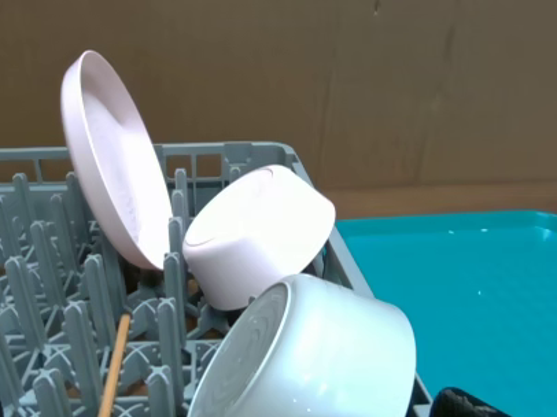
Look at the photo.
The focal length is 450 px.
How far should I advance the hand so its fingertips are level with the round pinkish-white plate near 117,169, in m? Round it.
0.32
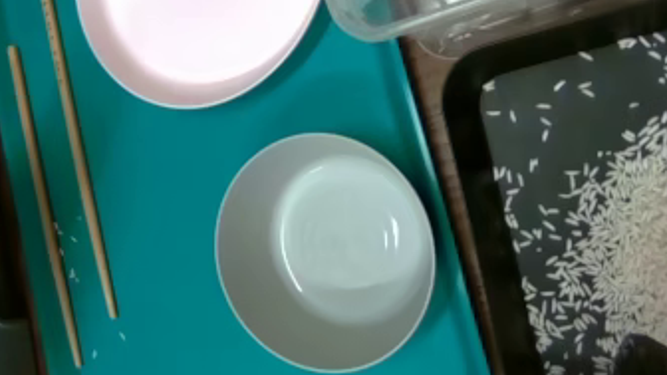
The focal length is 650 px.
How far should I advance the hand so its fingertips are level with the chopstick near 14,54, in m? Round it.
0.39
